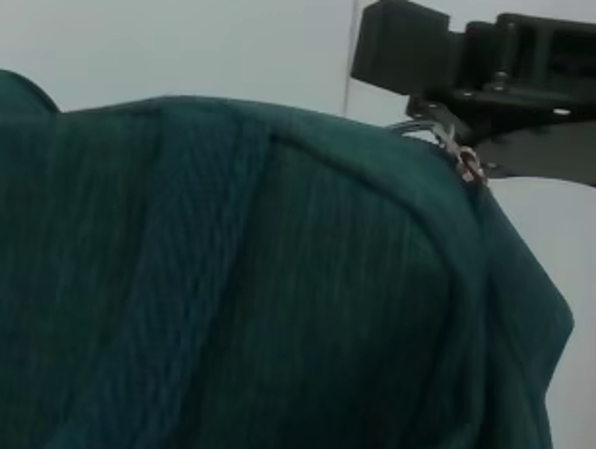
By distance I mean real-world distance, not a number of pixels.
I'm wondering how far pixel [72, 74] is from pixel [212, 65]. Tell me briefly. Best guess: 94 mm.
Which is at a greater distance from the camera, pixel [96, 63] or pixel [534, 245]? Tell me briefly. It would be pixel [534, 245].
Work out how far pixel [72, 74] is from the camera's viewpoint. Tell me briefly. Approximately 584 mm.
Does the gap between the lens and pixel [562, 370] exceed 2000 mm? no
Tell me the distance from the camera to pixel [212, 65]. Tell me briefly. Pixel [212, 65] sits about 651 mm away.
